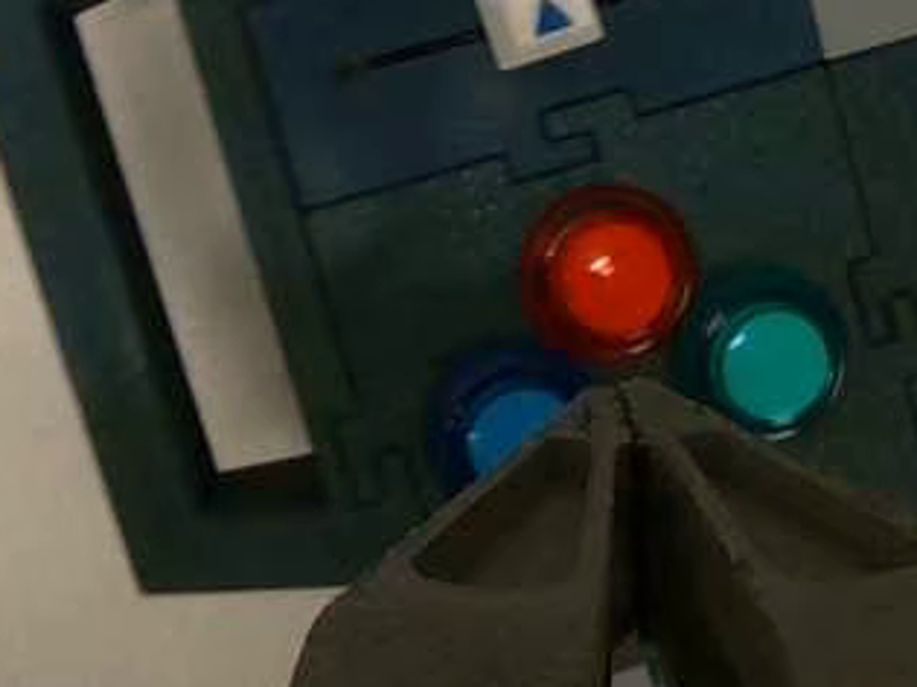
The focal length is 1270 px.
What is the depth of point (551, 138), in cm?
22.6
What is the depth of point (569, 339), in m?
0.23
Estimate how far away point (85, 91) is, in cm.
22.6
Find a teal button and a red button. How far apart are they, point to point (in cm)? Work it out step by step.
Teal button: pixel (764, 362), depth ≈ 22.5 cm
Red button: pixel (612, 278), depth ≈ 22.0 cm
Gap across the image ≈ 3.1 cm
Depth gap = 22.5 − 22.0 = 0.5 cm
Total distance = √(gap across the image² + depth gap²) = √(3.1² + 0.5²) = 3.1 cm
